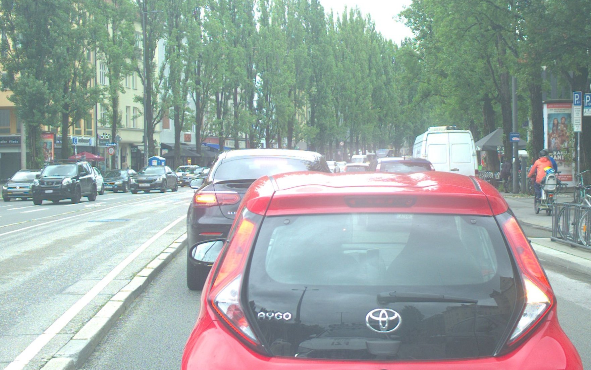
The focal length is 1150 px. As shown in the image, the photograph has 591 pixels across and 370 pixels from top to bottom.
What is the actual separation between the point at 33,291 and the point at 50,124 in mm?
65581

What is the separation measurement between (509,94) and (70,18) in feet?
98.8

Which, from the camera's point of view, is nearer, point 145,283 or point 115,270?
point 145,283

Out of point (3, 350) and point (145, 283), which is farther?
point (145, 283)

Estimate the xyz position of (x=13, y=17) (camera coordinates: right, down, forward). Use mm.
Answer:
(-18459, -10879, 75163)

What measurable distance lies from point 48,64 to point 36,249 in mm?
58861

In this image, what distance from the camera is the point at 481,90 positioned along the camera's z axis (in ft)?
175

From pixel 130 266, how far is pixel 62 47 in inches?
2454

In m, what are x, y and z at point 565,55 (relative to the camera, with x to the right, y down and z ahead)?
(7.42, -3.53, 31.61)

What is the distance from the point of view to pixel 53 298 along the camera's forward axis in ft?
39.1

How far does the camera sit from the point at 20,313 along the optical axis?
34.7ft

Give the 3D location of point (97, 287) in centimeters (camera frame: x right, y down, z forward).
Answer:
(-219, 112, 1274)

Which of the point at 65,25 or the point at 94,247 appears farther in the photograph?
the point at 65,25

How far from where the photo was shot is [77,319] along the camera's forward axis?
10173mm

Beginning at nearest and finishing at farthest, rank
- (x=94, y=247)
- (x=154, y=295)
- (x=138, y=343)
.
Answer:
1. (x=138, y=343)
2. (x=154, y=295)
3. (x=94, y=247)

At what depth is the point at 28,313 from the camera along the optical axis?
35.2 feet

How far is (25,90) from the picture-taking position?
250 ft

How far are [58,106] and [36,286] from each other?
6439 centimetres

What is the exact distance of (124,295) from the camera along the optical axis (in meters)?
12.0

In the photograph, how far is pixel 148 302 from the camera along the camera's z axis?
477 inches

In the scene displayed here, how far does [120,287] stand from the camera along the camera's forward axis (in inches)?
501

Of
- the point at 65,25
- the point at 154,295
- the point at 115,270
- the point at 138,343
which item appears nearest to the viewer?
the point at 138,343

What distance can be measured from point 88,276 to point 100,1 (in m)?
68.1
